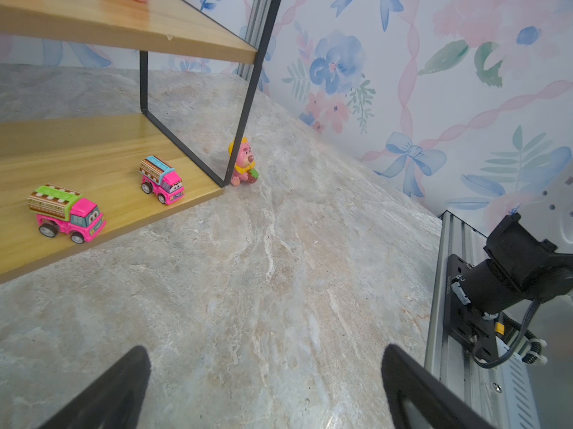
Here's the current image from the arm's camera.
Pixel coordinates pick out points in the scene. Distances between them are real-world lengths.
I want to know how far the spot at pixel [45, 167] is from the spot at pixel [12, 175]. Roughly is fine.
27 mm.

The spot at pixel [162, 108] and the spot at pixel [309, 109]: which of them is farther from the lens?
The spot at pixel [309, 109].

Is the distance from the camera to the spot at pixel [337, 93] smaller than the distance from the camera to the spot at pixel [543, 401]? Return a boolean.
False

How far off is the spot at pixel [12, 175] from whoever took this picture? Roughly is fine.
219 mm.

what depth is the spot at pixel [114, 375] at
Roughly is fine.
69 mm.

